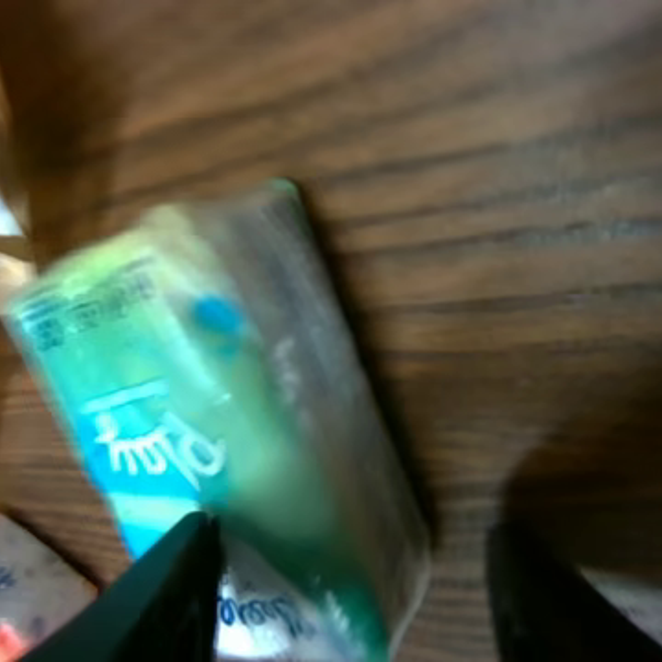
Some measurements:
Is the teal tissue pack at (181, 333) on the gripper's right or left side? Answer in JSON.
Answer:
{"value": "left"}
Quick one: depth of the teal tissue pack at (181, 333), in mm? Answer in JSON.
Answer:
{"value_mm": 81}
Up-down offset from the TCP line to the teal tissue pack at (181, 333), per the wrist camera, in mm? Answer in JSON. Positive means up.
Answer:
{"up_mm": 37}
